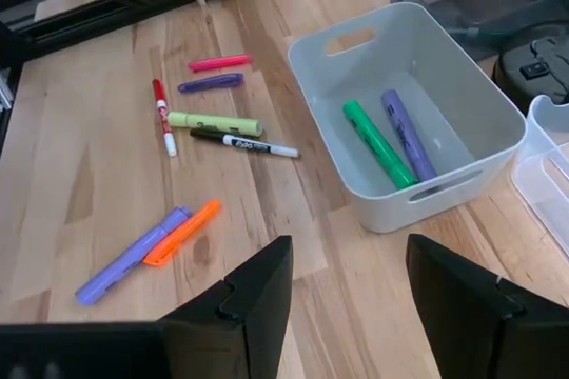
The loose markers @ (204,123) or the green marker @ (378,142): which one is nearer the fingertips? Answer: the green marker
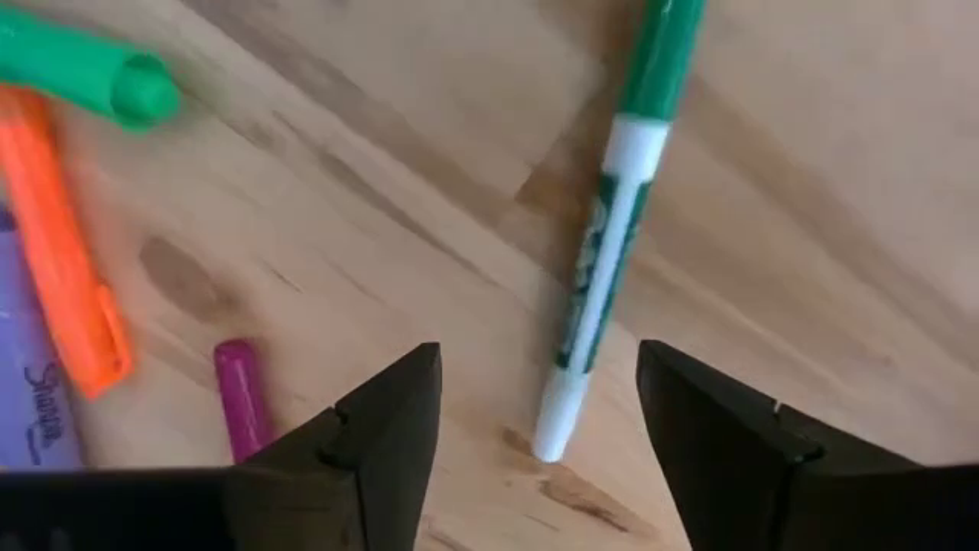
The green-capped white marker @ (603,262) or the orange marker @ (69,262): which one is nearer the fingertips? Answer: the green-capped white marker
